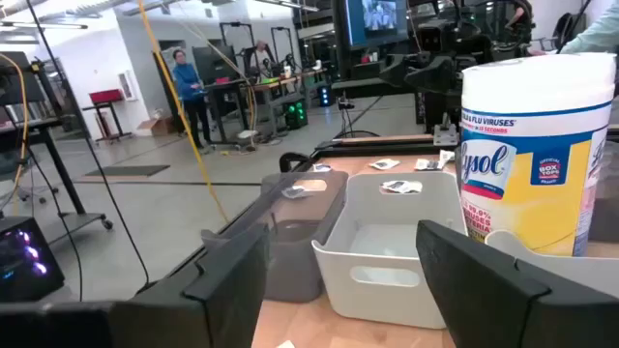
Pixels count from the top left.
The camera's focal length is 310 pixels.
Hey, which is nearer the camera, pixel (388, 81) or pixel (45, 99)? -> pixel (388, 81)
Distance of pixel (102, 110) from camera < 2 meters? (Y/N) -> N
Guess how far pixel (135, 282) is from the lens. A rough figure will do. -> 1.6 meters
